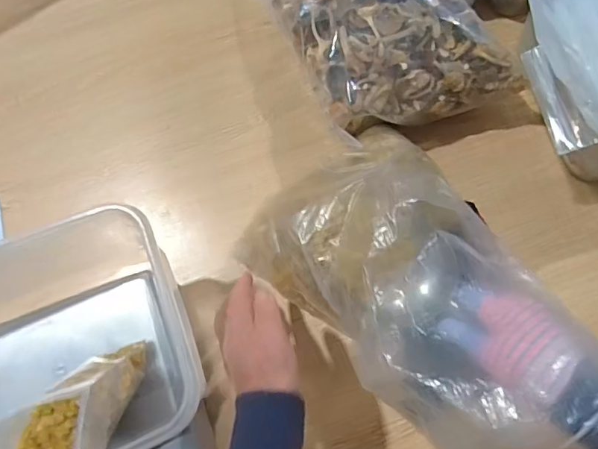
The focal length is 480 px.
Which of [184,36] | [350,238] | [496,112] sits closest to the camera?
[350,238]

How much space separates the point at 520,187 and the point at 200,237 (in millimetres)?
380

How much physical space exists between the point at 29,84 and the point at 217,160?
0.891 ft

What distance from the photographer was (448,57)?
0.503 m

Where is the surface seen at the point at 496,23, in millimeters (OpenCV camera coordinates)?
(265, -269, 607)

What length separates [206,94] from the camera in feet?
2.017

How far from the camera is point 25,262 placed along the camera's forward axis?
0.505m

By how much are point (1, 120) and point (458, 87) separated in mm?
563

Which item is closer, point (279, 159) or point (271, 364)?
point (271, 364)

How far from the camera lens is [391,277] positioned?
458mm

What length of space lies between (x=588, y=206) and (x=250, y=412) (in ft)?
1.448

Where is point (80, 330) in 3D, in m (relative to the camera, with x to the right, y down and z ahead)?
(-0.206, 0.100, 0.477)

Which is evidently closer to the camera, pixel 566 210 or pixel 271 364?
pixel 271 364

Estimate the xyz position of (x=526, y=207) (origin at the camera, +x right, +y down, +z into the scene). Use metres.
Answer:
(0.264, -0.020, 0.534)

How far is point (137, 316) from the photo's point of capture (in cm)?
47.1

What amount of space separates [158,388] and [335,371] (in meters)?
0.177

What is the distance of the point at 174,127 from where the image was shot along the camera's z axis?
609 mm

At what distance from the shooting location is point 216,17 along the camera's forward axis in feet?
2.099

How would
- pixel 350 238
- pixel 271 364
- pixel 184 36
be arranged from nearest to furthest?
pixel 271 364 < pixel 350 238 < pixel 184 36

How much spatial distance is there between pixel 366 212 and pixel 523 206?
0.703 ft

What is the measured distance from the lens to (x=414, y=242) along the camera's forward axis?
45.3 cm

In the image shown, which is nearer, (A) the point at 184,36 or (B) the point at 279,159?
(B) the point at 279,159

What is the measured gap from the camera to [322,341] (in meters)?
0.520
